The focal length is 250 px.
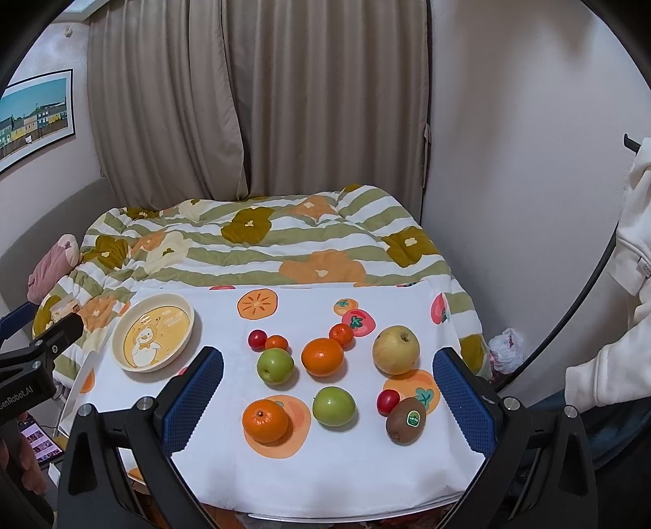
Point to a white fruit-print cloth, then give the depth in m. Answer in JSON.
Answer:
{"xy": [337, 459], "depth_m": 0.251}

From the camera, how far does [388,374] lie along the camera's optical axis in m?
0.349

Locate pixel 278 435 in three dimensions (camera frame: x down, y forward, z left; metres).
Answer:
(0.192, 0.259, 0.058)

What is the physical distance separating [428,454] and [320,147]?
1391mm

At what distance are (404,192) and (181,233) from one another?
1.278m

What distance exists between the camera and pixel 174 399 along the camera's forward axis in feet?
0.229

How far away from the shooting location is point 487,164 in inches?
29.23

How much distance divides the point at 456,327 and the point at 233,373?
0.556 metres

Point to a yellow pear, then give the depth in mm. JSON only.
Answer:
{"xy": [395, 348], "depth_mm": 323}

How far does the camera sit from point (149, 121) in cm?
98.1

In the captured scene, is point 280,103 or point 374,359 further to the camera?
point 280,103

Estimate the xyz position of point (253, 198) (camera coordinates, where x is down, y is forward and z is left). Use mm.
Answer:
(-458, 1339, 412)

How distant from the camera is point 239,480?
0.220 meters

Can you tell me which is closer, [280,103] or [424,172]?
[280,103]

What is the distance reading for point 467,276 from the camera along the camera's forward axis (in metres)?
0.998

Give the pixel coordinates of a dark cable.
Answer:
(596, 275)

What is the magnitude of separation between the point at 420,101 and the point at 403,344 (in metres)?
1.337

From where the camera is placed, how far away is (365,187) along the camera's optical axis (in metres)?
1.161

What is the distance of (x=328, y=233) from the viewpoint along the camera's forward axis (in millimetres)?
951

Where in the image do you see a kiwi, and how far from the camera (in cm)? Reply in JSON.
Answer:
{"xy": [406, 419], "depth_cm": 25.5}

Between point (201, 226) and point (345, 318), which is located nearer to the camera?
point (345, 318)
